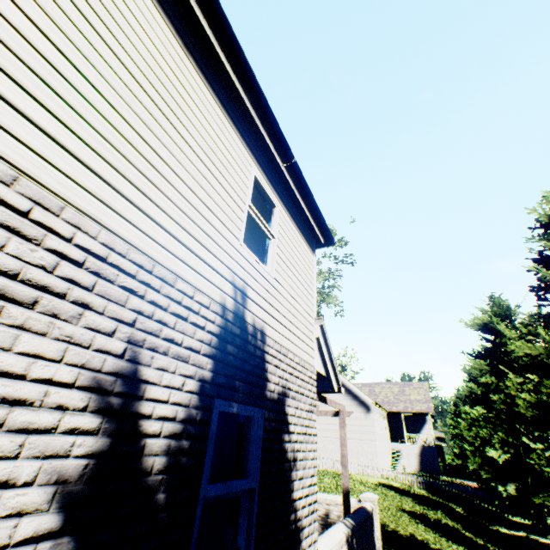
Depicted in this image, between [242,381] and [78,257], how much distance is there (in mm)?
2167

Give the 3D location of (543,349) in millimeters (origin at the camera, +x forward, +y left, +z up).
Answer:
(10531, -10284, -2847)

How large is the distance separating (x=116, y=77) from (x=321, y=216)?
4.83 m

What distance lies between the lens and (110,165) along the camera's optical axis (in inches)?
84.4

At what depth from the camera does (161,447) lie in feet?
6.93

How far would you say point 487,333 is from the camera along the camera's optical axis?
16344 mm

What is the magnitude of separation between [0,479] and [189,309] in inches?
61.2

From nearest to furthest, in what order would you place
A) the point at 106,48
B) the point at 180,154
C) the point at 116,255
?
the point at 116,255 → the point at 106,48 → the point at 180,154

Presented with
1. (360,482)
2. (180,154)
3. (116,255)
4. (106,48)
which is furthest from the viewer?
(360,482)

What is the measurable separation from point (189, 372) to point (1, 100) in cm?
225

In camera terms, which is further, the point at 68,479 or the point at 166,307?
the point at 166,307

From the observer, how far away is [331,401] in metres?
7.02

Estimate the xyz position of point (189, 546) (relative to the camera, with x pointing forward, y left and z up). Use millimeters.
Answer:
(2188, 680, -2157)

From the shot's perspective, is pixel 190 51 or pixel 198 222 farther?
pixel 190 51

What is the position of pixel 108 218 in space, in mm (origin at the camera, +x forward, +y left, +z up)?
(2051, 1240, 420)

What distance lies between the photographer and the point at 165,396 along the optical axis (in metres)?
2.23

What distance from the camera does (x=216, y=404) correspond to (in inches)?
108

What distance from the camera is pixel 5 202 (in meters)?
1.51

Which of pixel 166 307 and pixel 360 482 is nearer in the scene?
pixel 166 307

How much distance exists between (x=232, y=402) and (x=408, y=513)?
17.1m

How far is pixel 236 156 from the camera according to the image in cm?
407

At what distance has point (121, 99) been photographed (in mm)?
2350

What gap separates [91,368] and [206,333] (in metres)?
1.15
